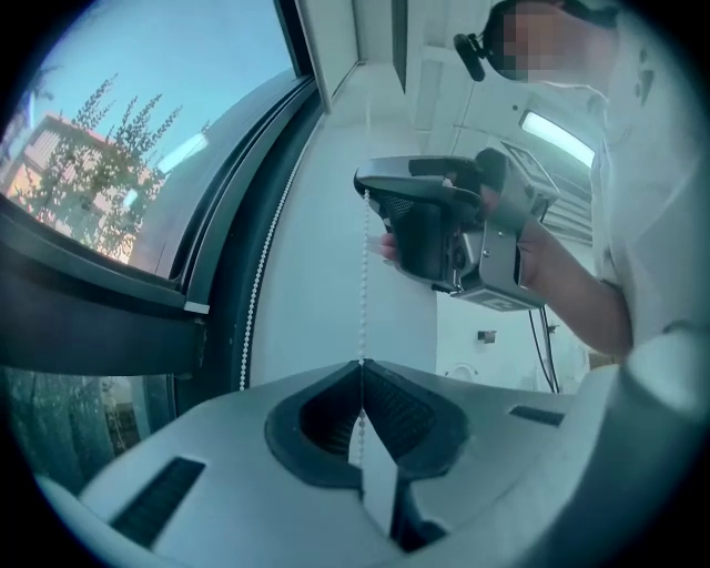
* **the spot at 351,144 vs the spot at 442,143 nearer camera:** The spot at 351,144.
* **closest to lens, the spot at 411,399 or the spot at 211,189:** The spot at 411,399.
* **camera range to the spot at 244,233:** 19.7 centimeters.
